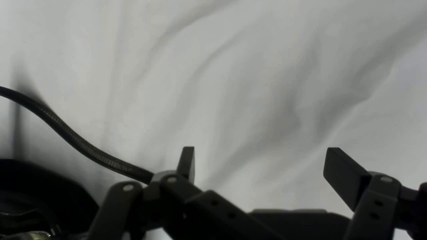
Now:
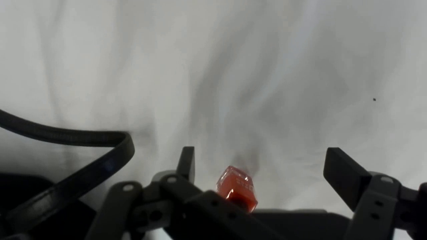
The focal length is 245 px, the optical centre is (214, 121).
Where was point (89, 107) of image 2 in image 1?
[136, 146]
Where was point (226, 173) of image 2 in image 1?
hidden
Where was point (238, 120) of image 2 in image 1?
[247, 193]
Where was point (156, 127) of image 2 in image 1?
hidden
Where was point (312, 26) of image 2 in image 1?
[328, 146]
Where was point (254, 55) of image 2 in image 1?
[276, 152]
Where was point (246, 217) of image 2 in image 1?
on the gripper
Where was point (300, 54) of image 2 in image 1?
[312, 163]
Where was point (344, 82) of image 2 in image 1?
hidden
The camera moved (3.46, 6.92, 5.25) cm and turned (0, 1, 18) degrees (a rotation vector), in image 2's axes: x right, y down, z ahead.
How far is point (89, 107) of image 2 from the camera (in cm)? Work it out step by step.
Match in image 1: (136, 146)
Lens distortion: small
Corrected for the turn = (136, 146) rotated by (0, -1, -18) degrees = (143, 170)
Disparity in y = 170 − 107 = 63 px
Pixels from centre = 170 − 121 = 49 px
Depth = (focal length × move down − pixels from centre × move ahead) ÷ disparity = (245 × 6.92 − 49 × 5.25) ÷ 63 = (1695.4 − 257.25) ÷ 63 = 1438.15 ÷ 63 = 22.8 cm
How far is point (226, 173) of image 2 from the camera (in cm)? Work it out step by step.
Match in image 1: hidden, so can't triangulate
Estimated depth ≈ 23.7 cm
